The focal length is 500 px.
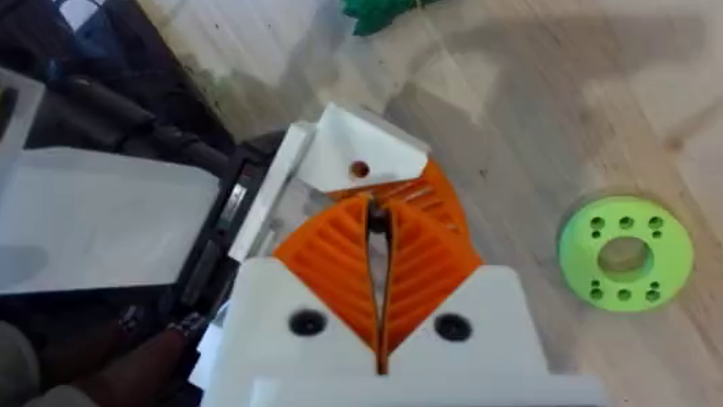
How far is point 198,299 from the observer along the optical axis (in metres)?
0.26

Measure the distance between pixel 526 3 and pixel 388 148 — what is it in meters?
0.21

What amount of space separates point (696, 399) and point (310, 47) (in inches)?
16.74

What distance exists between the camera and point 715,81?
341mm

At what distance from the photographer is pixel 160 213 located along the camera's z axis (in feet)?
0.71

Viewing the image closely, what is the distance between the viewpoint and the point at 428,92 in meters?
0.40

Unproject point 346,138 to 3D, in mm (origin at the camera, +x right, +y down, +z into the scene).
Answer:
(-7, -30, 231)

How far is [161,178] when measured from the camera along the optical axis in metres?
0.21

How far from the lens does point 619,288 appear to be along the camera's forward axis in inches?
15.05

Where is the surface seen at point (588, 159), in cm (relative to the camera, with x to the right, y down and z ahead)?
(17.2, -3.4, 37.7)

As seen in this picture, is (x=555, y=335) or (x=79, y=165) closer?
(x=79, y=165)

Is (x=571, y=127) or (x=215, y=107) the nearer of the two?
(x=571, y=127)

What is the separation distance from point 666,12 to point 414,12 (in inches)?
6.87

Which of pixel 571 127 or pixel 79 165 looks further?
pixel 571 127

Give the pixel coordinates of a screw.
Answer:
(377, 221)

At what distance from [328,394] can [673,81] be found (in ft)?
1.15

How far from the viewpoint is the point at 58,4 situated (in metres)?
0.46

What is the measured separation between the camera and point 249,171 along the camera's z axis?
0.752ft
